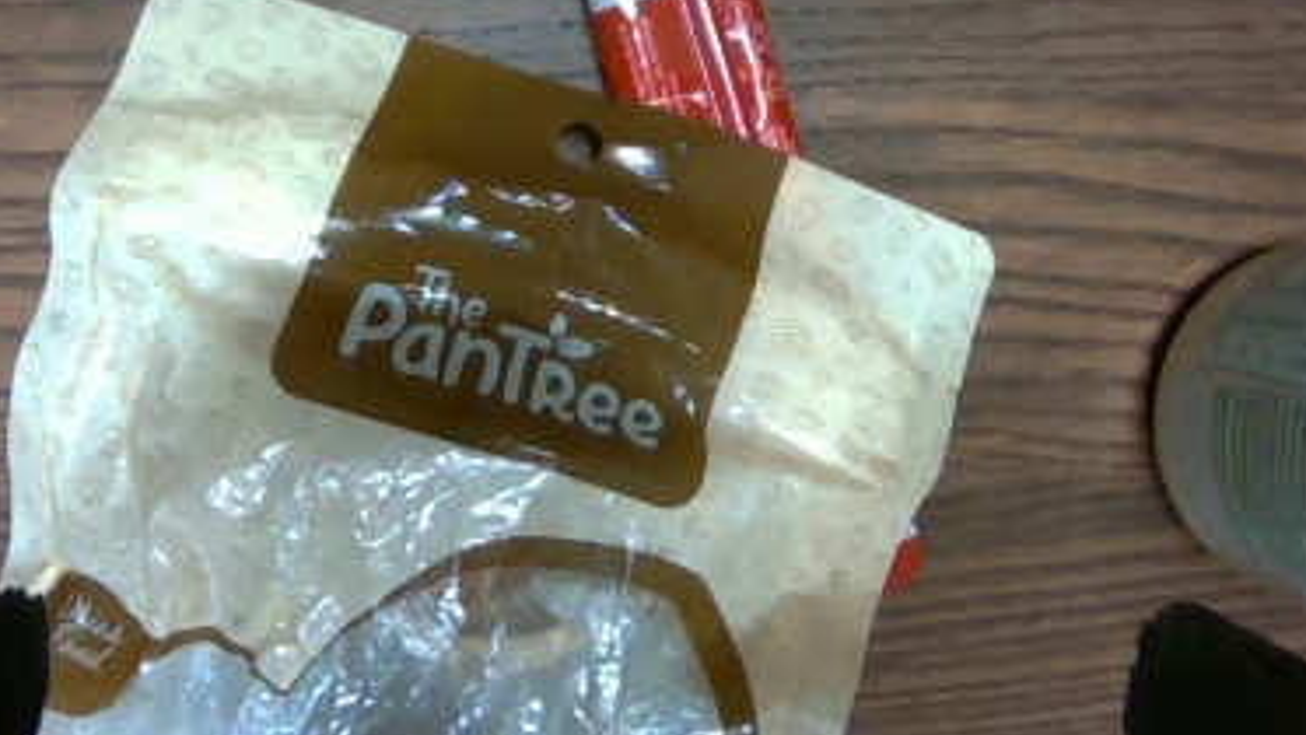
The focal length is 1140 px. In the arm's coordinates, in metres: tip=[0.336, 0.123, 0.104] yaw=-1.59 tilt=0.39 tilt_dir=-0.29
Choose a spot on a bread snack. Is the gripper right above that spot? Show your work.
Bread snack: at (498, 355)
Going straight down, the gripper lands at: (537, 439)
Gap right in the image ≈ -0.006 m
Gap up in the image ≈ 0.013 m
Image right, in the arm's axes = (cos(yaw), sin(yaw)) = (cos(-1.59), sin(-1.59)) = (-0.019, -1.000)
Image up, in the arm's axes = (-sin(yaw), cos(yaw)) = (1.000, -0.019)
Move = gap right · image right + gap up · image up = -0.006 · (-0.019, -1.000) + 0.013 · (1.000, -0.019) = (0.013, 0.006) m
Goal = tip + move = (0.336, 0.123) + (0.013, 0.006) = (0.349, 0.129) m
Length of the move = √(0.013² + 0.006²) = 0.014 m
Lined up (within 0.02 m)? 0.014 < 0.02, so yes
